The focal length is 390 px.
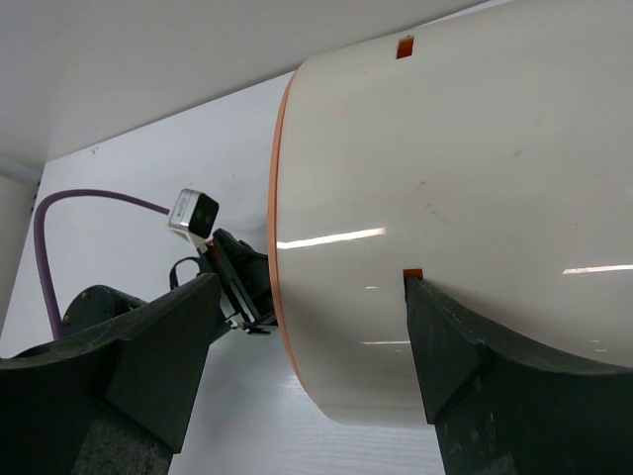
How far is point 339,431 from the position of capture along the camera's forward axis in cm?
37.3

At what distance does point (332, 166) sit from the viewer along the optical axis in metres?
0.146

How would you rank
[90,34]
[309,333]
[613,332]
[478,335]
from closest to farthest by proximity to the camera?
[478,335], [613,332], [309,333], [90,34]

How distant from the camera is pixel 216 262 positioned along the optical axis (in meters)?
0.363

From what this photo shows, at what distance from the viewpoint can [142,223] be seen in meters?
0.596

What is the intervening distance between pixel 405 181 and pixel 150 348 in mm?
92

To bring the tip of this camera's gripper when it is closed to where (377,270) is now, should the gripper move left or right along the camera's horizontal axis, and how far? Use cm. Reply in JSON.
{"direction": "right", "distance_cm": 2.4}

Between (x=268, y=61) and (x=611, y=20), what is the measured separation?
49.2cm

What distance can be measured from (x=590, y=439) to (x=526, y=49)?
0.389 feet

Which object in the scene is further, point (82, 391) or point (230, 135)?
point (230, 135)

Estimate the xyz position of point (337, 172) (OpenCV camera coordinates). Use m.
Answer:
(0.005, -0.023, 0.144)

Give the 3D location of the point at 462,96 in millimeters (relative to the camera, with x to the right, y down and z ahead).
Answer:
(46, -47, 130)

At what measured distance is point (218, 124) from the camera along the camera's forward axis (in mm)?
589

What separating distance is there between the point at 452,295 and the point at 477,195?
0.033 meters

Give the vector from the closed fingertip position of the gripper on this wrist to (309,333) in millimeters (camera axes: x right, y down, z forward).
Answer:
(0, 19, 0)

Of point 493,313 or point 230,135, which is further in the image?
point 230,135

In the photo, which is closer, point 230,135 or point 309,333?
point 309,333

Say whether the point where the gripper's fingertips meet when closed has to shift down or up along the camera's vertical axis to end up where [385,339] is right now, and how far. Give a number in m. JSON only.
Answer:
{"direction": "down", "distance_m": 0.019}

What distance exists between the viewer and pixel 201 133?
601 mm

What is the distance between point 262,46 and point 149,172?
276mm

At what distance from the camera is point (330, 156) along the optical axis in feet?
0.482

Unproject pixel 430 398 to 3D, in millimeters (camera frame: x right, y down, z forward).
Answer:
(31, 48, 113)

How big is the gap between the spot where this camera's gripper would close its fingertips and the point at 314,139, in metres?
0.056

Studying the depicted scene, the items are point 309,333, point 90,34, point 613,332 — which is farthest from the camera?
point 90,34

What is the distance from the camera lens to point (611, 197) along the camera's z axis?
0.109 m

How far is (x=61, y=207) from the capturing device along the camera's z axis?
0.713 m

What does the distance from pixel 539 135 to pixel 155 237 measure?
555 mm
